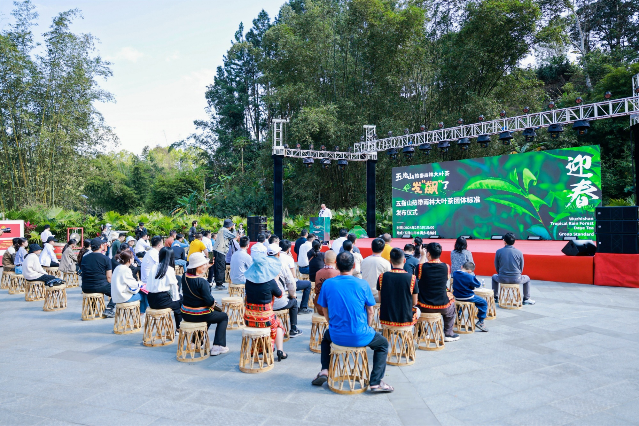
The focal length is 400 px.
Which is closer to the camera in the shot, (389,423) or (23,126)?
(389,423)

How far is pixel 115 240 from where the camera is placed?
792cm

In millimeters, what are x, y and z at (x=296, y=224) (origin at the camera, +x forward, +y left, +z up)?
(15750, 930, -459)

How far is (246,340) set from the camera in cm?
354

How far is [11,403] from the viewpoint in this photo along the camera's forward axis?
9.64 ft

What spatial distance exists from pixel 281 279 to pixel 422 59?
13.8 metres

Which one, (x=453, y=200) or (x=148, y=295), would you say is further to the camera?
(x=453, y=200)

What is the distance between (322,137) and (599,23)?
1636 cm

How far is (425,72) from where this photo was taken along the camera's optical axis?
52.0 feet

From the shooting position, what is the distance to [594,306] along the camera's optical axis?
18.3 ft

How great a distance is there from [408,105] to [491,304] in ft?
41.6

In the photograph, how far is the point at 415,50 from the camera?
15.2 m

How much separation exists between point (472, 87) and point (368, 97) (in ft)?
13.6

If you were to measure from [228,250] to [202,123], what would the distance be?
19745 mm

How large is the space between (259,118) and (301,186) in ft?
29.0

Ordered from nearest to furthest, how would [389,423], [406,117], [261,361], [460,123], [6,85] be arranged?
[389,423], [261,361], [460,123], [6,85], [406,117]

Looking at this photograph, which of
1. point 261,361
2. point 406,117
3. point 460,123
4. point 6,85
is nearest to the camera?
point 261,361

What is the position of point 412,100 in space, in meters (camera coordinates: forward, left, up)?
(16.59, -3.92, 4.71)

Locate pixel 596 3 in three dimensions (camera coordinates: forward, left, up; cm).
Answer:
(2058, -1445, 1092)

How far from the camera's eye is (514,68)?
47.4 feet

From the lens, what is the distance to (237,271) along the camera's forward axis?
18.1 feet

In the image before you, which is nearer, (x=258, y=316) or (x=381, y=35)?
(x=258, y=316)

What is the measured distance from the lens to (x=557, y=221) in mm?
9703
